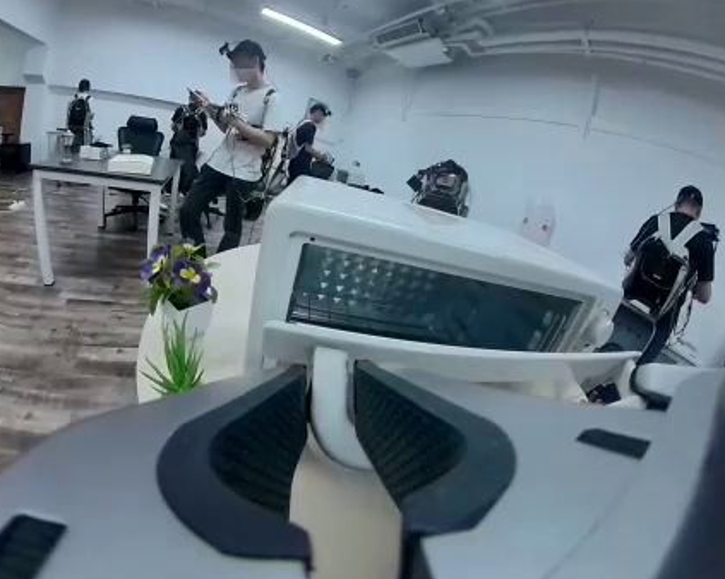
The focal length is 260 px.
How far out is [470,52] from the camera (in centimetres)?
223.3

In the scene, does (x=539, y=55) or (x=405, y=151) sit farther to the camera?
(x=405, y=151)

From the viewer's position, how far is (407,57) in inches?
113.51

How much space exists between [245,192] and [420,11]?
2916 millimetres

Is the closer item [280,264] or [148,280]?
[280,264]

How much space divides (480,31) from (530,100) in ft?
3.160

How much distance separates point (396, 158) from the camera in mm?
3706

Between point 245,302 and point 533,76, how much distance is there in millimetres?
3617

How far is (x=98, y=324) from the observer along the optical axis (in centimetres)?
96.7

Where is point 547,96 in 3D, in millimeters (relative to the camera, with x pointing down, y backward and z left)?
(-1950, -2042, -2097)

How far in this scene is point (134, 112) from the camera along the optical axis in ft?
8.011

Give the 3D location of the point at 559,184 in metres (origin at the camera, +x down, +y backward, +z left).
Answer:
(-0.957, -2.166, -2.010)

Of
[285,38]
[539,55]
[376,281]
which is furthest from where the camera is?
[285,38]

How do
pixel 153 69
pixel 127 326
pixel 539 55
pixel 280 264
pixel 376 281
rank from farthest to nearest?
1. pixel 153 69
2. pixel 539 55
3. pixel 127 326
4. pixel 376 281
5. pixel 280 264

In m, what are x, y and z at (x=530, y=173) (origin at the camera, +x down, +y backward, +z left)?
(-1.146, -2.365, -1.825)

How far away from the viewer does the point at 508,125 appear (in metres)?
2.439

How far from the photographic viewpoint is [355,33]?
2.903m

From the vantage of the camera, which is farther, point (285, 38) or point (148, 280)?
point (285, 38)

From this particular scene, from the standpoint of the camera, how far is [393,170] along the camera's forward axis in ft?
12.393

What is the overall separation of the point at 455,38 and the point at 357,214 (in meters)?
3.670

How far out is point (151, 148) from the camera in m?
1.972

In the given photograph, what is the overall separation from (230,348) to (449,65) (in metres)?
4.318

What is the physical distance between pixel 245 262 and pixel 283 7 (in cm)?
452.3
